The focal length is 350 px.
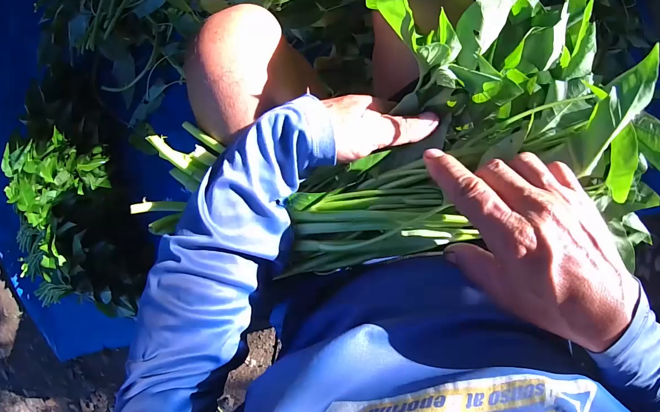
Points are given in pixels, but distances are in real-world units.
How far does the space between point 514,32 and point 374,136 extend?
173 millimetres

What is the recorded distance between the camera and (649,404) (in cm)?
15.1

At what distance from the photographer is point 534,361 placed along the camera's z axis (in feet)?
0.675

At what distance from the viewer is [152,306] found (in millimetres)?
240

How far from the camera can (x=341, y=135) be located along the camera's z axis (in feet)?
0.870

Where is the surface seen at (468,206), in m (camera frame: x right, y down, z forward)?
(0.090, -0.001, 0.215)

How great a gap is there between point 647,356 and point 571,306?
0.100m

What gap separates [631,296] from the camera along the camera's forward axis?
158 mm

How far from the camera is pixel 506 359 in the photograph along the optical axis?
21.0 centimetres

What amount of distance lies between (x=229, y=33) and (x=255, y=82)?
5.9 centimetres

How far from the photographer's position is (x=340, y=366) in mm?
214

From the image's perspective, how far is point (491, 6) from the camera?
0.741 feet

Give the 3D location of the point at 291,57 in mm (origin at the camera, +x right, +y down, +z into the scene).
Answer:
(-45, -158, 345)

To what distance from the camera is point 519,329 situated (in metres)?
0.219

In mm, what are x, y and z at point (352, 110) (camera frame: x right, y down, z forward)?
(16, -77, 272)

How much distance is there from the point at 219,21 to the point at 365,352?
322 mm
